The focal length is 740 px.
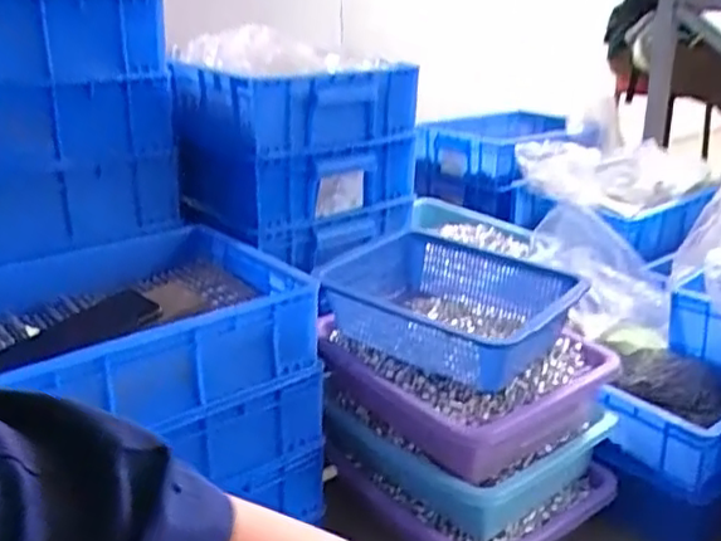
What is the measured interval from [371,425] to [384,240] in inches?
11.48

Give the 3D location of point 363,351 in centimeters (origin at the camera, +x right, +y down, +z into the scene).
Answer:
(0.4, 10.9, 100.5)

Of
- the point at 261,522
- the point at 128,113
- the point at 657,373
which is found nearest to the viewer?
the point at 261,522

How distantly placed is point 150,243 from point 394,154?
37.8 centimetres

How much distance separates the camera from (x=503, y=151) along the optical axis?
5.190 feet

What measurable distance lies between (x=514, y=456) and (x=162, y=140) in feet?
2.039

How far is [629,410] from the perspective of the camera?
3.344 ft

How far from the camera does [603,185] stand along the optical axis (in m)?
1.521

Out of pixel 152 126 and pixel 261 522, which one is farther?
pixel 152 126

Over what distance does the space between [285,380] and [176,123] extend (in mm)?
438

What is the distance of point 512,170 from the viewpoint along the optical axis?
1585 mm

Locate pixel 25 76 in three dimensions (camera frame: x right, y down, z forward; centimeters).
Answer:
(-39.6, -23.1, 90.2)

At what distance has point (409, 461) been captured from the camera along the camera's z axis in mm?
954

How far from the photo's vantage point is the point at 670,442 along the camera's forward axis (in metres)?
0.988

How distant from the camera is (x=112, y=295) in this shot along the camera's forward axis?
3.066 ft

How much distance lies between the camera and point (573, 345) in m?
0.999

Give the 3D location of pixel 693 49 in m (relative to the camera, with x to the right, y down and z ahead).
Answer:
(0.994, -0.659, 2.177)

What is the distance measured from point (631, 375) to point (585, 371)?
23.6cm

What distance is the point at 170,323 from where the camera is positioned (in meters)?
0.765

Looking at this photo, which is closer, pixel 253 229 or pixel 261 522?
pixel 261 522

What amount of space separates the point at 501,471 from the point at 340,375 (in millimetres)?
313

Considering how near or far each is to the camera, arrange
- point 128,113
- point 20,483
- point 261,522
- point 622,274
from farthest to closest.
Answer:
point 622,274, point 128,113, point 261,522, point 20,483

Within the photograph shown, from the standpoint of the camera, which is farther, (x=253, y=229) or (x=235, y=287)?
(x=253, y=229)
